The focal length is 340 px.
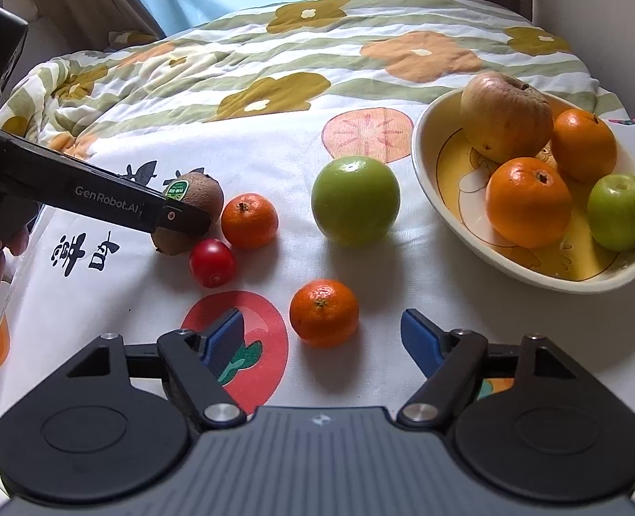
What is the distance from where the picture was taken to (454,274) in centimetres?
19.3

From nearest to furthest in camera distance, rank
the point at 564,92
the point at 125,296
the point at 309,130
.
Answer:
the point at 125,296
the point at 309,130
the point at 564,92

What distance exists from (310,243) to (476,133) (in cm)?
14.0

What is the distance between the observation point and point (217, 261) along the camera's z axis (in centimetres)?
20.3

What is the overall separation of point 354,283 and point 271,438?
0.15 m

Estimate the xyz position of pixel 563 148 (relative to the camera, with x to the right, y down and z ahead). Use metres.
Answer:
(0.181, -0.077, 0.189)

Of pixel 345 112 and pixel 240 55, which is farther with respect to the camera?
pixel 240 55

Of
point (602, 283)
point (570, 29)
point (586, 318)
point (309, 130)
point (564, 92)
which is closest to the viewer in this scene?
point (602, 283)

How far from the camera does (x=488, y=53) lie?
0.64 meters

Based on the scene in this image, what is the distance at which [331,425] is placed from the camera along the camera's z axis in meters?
0.06

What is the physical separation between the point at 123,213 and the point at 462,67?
75.4 centimetres

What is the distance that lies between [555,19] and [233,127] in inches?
50.46

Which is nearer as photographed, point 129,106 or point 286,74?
point 286,74

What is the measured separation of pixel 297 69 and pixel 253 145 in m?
0.51

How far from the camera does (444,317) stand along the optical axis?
18.1cm

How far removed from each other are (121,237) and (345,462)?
0.28m

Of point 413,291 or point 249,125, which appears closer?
point 413,291

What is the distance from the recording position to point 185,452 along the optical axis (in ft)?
0.15

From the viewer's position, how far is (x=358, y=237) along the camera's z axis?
0.20m

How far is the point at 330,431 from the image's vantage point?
0.06m

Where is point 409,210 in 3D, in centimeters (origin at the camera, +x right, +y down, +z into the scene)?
(6.3, -3.2, 22.3)

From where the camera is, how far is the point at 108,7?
1025 millimetres

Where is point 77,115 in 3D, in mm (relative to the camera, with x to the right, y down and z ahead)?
(-745, -424, 778)
